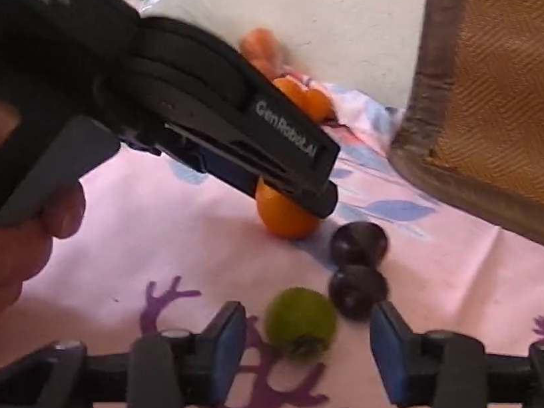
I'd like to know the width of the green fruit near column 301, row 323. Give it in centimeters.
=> 2.7
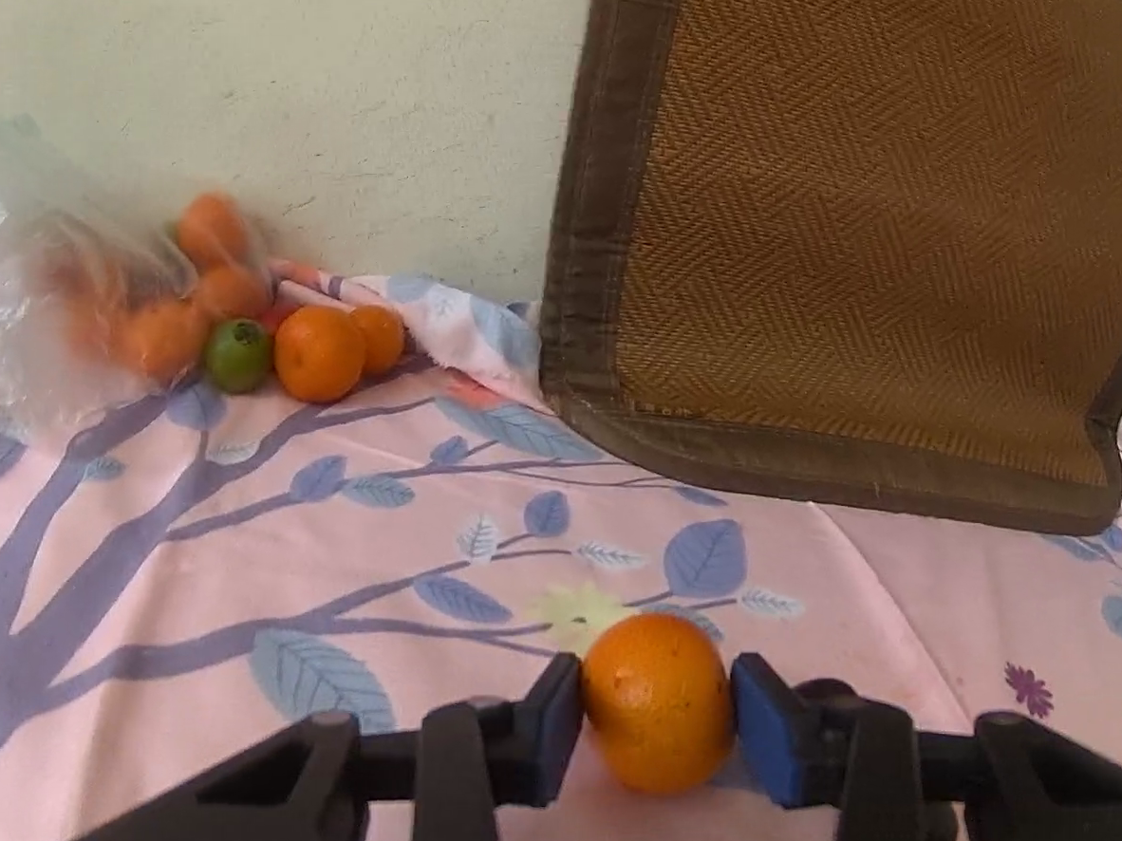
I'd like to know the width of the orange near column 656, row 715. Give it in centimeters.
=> 2.9
